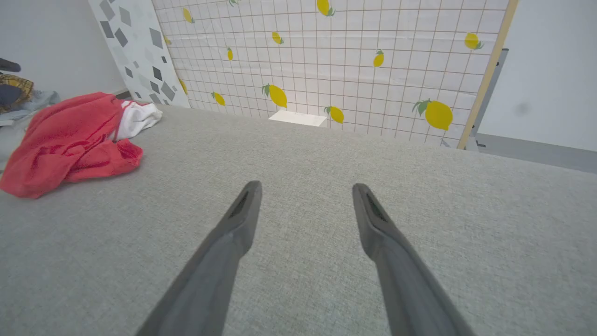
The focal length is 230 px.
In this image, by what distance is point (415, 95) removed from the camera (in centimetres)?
70.5

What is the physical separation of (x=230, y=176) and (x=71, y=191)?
0.192 metres

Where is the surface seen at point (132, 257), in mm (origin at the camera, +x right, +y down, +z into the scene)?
(-133, 74, 180)

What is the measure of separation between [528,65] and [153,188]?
3.361 ft

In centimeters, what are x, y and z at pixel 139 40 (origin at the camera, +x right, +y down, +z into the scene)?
(-79.1, -62.2, 111.4)

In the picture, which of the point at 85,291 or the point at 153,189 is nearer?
the point at 85,291

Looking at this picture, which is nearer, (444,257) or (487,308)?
(487,308)

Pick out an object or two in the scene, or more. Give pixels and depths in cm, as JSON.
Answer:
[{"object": "lemon-print grid panel", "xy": [373, 60], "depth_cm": 70.7}, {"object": "garment", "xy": [65, 140], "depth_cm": 29.5}]

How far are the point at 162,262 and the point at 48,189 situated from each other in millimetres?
210

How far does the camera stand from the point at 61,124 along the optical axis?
0.297 meters

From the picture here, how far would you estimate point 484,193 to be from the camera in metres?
0.212

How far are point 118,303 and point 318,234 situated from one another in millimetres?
150

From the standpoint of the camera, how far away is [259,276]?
0.523 ft

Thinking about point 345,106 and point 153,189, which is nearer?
point 153,189

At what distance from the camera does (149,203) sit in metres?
0.228

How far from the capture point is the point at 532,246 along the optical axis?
163 millimetres

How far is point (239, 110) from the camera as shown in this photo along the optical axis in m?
1.089

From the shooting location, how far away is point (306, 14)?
2.361 feet
